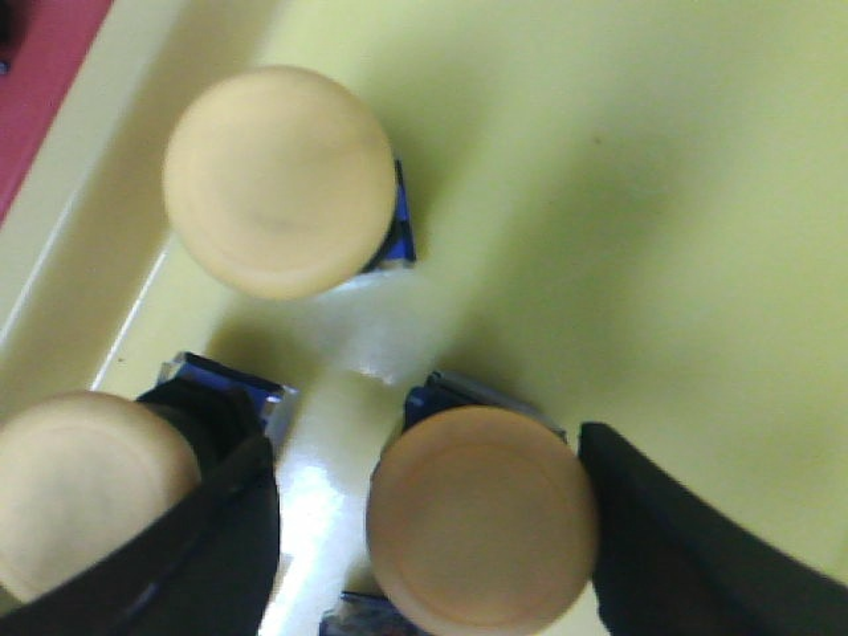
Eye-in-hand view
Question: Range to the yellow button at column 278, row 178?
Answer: 10.7 centimeters

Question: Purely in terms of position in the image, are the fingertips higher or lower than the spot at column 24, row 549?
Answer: higher

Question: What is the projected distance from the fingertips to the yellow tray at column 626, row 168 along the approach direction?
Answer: 8.4 centimeters

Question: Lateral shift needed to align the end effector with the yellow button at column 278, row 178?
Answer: left: 2.6 centimeters

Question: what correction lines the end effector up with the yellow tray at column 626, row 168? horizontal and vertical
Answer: right: 5.3 centimeters, up: 4.2 centimeters

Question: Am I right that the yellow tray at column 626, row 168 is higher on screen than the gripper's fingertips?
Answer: yes

